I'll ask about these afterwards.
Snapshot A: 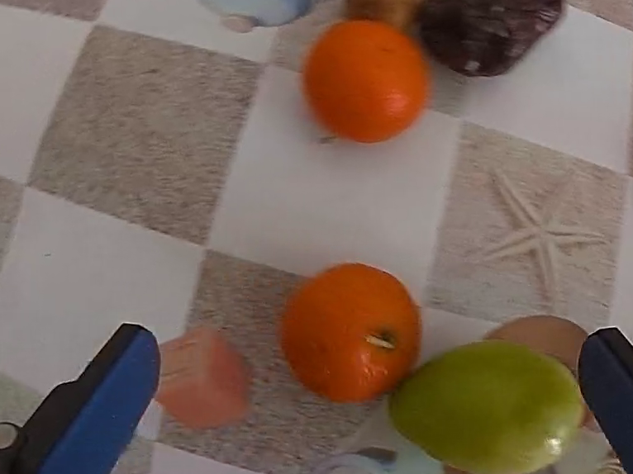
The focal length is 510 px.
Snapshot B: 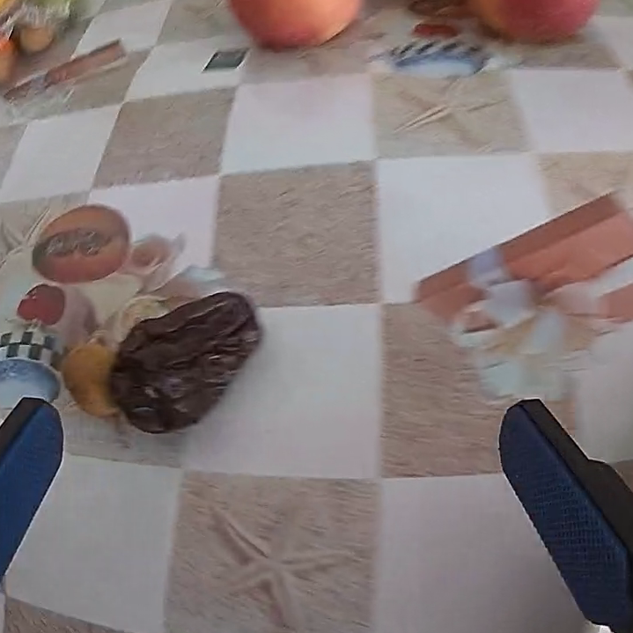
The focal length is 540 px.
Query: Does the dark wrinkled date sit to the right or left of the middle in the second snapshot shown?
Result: left
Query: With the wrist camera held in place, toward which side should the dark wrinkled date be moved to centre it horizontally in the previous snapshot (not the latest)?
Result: left
